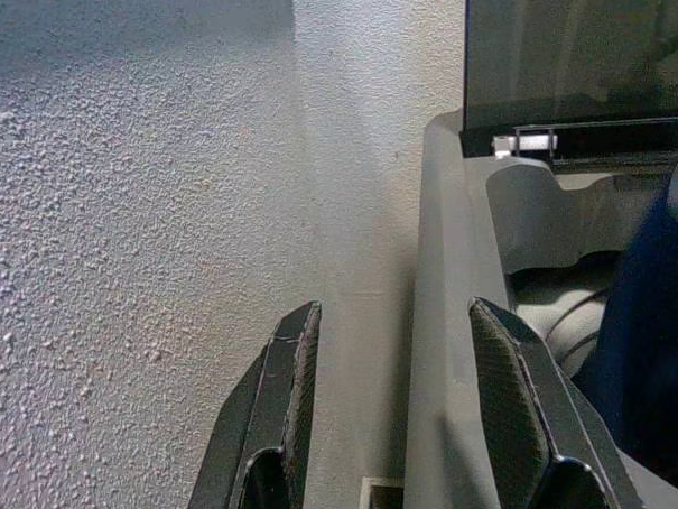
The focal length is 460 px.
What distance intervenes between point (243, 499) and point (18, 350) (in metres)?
0.134

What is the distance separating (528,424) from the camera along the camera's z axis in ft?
0.239

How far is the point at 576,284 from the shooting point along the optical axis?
1.248 ft

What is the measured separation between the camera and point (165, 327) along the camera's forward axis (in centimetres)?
24.3

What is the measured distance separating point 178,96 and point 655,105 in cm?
32.7

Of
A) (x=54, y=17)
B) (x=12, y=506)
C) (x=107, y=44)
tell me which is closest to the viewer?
(x=12, y=506)

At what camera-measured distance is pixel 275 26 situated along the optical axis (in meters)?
0.454

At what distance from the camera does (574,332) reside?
1.243 feet

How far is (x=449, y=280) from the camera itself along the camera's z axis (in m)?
0.215

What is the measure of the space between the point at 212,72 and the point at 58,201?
171mm

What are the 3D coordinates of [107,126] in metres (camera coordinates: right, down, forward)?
(-0.104, -0.058, 0.205)

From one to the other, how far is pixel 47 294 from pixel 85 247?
2.7cm

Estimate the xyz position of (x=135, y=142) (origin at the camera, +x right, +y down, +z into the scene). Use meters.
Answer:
(-0.100, -0.055, 0.224)

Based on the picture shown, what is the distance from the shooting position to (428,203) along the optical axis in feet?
0.950

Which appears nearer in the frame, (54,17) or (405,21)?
(54,17)

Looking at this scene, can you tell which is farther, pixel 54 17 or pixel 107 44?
pixel 107 44

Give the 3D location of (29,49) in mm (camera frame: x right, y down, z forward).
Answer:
(-113, -75, 167)

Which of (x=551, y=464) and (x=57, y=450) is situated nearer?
(x=551, y=464)

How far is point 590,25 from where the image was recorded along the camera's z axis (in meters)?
0.310

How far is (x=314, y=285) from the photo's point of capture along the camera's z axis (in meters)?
0.543

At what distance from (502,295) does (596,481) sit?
0.155 meters

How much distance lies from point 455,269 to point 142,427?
17.0cm

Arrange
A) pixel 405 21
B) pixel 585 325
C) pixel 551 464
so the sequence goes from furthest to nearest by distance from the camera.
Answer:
pixel 405 21, pixel 585 325, pixel 551 464
